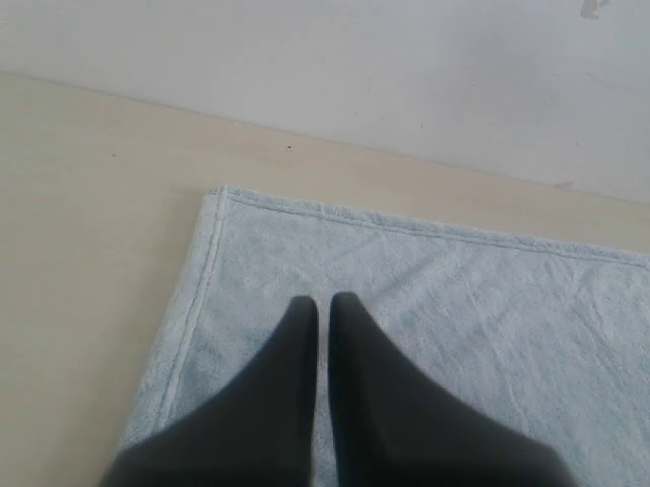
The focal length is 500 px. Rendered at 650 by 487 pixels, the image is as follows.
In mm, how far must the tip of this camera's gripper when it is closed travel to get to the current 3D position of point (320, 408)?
224

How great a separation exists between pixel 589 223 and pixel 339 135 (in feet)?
1.065

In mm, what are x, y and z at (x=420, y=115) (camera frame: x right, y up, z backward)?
(125, 135, -638)

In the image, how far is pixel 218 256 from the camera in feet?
1.378

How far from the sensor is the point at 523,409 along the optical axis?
347 millimetres

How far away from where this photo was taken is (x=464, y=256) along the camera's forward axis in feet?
1.613

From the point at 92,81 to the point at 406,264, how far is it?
0.479 meters

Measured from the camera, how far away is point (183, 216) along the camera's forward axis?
0.457m

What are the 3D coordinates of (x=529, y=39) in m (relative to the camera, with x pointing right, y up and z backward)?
(0.236, 0.207, -0.574)

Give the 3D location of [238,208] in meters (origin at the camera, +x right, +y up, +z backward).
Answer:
(-0.082, 0.012, -0.486)

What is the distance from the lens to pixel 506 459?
53mm

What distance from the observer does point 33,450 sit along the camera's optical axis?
26.0 centimetres

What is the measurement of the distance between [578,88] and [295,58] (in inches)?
13.43

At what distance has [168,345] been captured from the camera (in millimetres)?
332

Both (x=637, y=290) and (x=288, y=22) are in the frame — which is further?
(x=288, y=22)

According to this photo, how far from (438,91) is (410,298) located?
0.309 m

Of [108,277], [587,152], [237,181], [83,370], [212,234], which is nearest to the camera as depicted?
[83,370]

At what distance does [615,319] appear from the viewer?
449 millimetres

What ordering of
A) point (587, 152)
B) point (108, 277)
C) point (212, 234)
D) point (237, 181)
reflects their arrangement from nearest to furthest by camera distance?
point (108, 277)
point (212, 234)
point (237, 181)
point (587, 152)

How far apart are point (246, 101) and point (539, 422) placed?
492mm

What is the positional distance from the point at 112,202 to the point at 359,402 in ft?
1.421

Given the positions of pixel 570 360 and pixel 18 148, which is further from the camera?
pixel 18 148

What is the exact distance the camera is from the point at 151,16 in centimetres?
60.3

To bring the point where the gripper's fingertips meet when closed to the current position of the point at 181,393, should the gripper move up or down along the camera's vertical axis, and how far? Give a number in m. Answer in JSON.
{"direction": "down", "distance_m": 0.073}

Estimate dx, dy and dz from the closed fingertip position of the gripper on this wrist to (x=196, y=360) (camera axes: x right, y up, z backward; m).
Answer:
(-0.084, -0.059, -0.207)

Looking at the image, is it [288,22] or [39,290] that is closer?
[39,290]

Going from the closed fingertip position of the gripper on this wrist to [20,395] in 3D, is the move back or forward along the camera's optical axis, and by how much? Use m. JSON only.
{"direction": "forward", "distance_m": 0.164}
